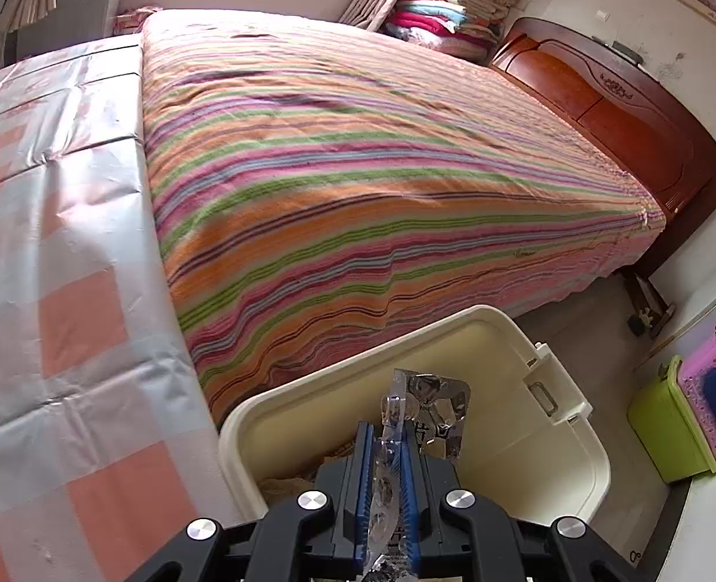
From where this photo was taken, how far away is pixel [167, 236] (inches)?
It's 9.5 inches away.
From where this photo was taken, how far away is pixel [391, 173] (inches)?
It's 13.5 inches away.
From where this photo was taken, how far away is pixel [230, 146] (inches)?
It's 11.6 inches away.
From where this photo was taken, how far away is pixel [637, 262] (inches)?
It's 58.4 inches away.
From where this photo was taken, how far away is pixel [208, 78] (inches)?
It's 15.9 inches away.
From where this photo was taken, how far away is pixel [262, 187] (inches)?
It's 10.4 inches away.
